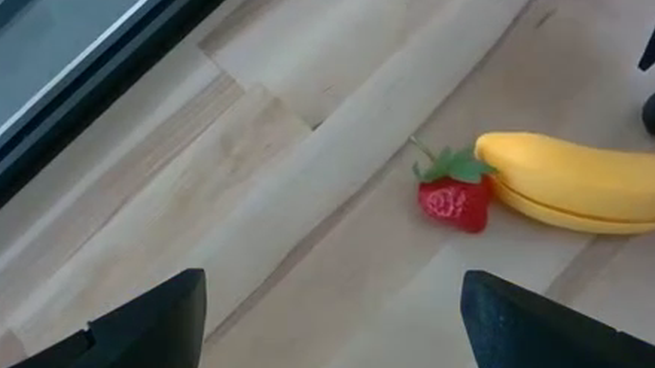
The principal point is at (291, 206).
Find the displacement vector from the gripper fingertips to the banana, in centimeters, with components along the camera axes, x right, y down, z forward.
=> (11.3, -2.5, 8.6)
